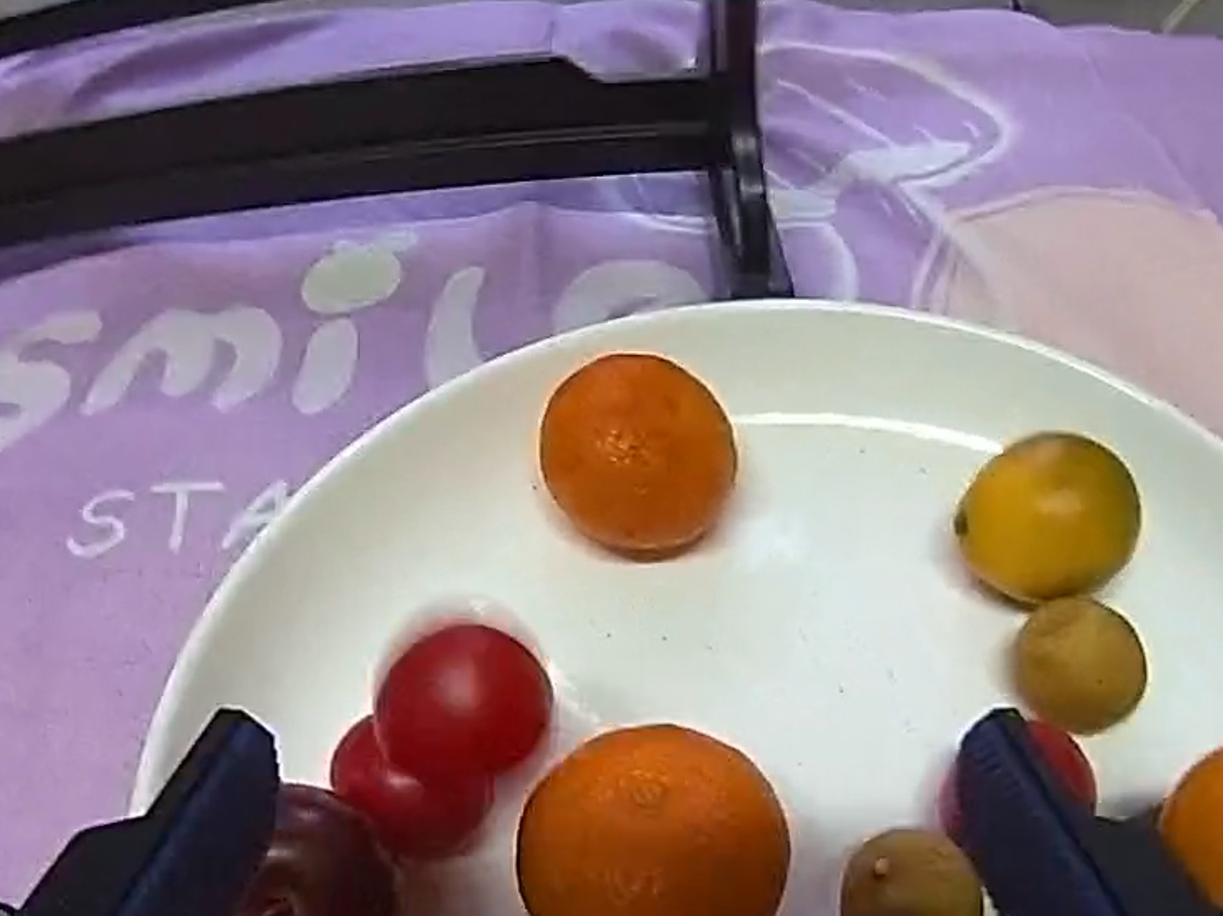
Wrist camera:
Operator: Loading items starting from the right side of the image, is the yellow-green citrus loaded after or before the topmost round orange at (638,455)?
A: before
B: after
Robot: A
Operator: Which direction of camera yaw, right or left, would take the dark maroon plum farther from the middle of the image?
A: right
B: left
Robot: A
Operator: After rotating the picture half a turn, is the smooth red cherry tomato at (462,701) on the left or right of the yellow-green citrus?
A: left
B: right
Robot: B
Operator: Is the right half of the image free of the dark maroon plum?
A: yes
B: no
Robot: A
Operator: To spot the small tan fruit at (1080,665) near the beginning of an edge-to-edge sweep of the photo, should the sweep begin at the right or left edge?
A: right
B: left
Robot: A
